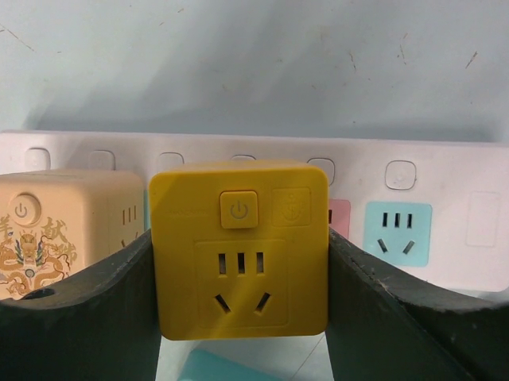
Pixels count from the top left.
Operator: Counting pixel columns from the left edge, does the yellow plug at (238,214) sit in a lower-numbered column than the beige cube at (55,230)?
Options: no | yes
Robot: no
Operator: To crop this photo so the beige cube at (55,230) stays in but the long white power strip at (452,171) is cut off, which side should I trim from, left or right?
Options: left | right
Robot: right
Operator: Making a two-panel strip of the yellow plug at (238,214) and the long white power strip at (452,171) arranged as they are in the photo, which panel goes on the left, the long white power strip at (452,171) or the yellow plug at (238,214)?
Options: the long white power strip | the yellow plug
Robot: the yellow plug
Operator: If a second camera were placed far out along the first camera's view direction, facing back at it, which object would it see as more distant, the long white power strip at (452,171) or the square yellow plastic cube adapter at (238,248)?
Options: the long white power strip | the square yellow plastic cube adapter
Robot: the square yellow plastic cube adapter
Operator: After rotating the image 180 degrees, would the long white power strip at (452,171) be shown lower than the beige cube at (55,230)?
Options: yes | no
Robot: yes
